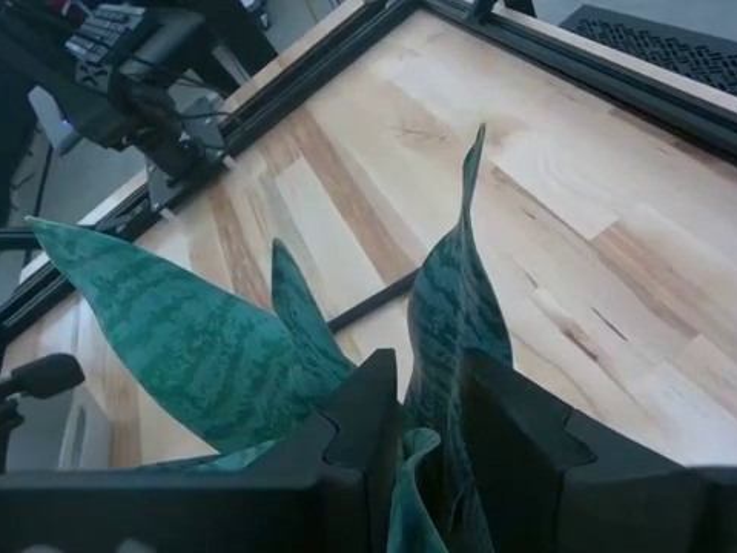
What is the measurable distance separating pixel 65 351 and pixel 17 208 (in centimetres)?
399.3

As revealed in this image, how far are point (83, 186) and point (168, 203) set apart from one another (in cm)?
325.2

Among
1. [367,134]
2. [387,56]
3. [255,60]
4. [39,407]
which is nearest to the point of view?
[39,407]

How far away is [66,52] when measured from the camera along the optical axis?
0.535 m

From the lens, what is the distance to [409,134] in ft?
1.641

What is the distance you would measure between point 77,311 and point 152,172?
0.699 feet

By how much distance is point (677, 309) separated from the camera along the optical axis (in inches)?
10.99

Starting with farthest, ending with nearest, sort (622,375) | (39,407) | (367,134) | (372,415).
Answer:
(367,134), (39,407), (622,375), (372,415)

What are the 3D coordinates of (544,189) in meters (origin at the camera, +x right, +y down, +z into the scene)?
(0.134, -0.066, 0.375)

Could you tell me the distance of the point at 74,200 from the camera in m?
3.336

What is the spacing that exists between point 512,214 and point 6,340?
712 millimetres

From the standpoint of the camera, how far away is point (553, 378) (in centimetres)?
29.5

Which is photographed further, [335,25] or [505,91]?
[335,25]

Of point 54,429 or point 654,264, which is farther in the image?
point 54,429

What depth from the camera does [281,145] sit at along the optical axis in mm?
621

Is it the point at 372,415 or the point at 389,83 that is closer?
the point at 372,415

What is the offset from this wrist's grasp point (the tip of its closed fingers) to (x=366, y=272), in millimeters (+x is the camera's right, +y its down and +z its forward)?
(-15, -22, 315)

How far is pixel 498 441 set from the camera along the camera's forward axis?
3.31 inches

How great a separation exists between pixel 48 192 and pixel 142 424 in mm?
3962

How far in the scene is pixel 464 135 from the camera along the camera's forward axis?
45.7cm

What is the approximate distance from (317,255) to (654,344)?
0.291 metres

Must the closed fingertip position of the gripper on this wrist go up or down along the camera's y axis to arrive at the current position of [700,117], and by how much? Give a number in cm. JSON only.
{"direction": "up", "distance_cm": 12.5}

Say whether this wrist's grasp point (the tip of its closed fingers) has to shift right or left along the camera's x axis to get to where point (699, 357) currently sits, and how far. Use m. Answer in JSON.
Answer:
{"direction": "right", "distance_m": 0.164}

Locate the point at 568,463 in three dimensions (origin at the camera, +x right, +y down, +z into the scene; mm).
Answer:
(25, 23, 61)

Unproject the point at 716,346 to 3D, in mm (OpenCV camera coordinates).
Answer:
(186, 37, 259)

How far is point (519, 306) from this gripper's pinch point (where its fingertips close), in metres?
0.241

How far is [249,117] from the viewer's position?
675mm
